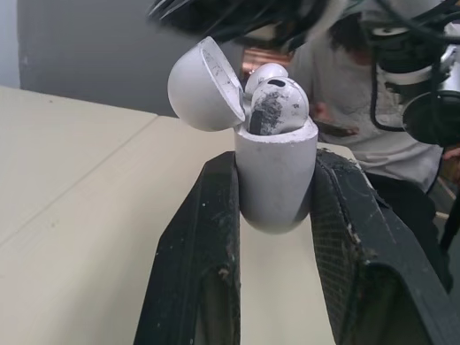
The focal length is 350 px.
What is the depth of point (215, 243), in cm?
6.2
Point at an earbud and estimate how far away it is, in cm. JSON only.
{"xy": [280, 103], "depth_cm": 7.8}
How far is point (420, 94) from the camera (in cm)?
29.8
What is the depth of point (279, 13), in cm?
18.1
